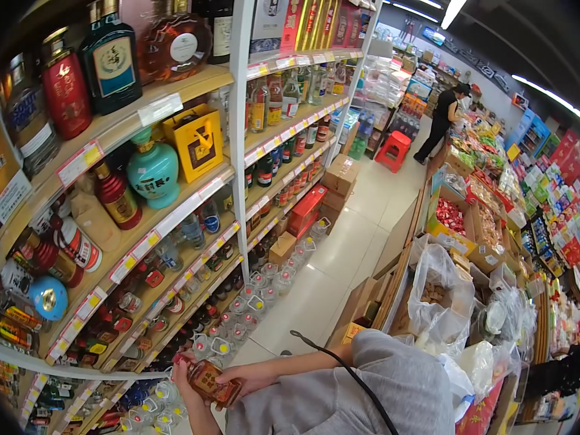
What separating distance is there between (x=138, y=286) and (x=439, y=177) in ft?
6.010

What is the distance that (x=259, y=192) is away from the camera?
3.342 ft

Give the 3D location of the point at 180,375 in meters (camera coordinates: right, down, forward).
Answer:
(-0.213, 0.299, 0.310)

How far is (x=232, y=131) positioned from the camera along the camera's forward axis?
566 millimetres

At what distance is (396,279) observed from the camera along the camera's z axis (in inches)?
42.31

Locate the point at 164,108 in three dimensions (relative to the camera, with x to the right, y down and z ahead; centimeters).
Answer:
(-23.6, -20.4, 33.5)

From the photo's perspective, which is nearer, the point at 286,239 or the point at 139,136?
the point at 139,136

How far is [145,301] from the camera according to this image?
0.645m

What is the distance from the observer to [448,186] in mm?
1220

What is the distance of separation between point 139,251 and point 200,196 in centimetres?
23.2

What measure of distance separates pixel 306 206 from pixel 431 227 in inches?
32.79

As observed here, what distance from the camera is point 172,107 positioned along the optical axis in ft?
1.145

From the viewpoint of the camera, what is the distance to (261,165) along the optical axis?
936mm

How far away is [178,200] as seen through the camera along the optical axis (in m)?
0.562

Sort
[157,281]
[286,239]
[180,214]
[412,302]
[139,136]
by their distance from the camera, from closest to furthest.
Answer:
[139,136] → [180,214] → [157,281] → [412,302] → [286,239]

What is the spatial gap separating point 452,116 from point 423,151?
0.849 m

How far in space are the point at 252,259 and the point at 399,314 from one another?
99.1 centimetres

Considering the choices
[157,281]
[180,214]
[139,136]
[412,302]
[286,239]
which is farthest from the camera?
[286,239]

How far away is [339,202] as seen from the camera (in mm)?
1760

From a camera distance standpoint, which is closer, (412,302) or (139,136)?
(139,136)

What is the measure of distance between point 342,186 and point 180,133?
1313 millimetres

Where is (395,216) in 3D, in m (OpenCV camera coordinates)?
(1.144, -0.018, 2.240)

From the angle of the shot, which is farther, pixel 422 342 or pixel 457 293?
pixel 457 293
